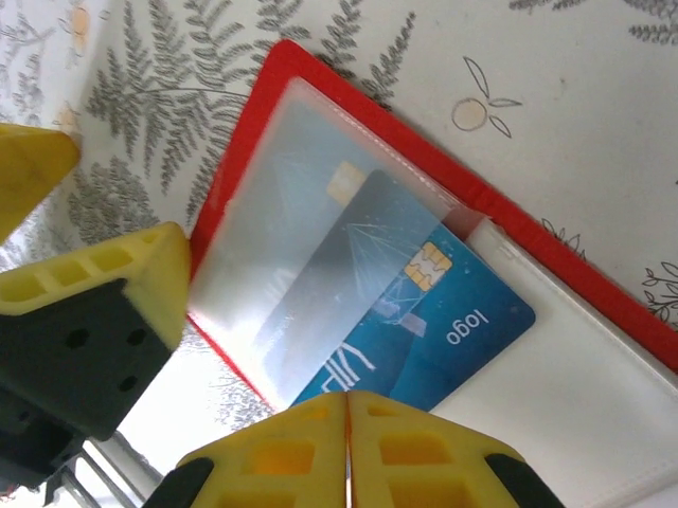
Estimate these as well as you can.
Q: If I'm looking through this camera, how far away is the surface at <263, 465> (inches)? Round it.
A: Approximately 3 inches.
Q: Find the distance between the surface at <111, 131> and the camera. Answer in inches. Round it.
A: Approximately 7 inches.
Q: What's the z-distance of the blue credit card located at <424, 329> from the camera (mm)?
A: Approximately 112 millimetres.
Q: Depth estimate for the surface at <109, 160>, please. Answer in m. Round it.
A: Approximately 0.19 metres.
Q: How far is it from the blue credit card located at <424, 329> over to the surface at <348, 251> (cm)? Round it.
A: Approximately 3 centimetres.
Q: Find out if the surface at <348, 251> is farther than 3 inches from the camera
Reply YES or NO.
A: YES.
